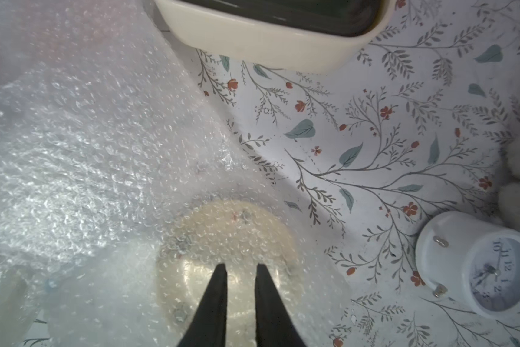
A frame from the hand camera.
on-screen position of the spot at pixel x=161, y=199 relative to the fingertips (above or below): above
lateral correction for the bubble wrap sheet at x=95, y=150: left
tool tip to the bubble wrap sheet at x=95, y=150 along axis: 109 millimeters
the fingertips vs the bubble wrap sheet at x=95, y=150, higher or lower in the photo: lower
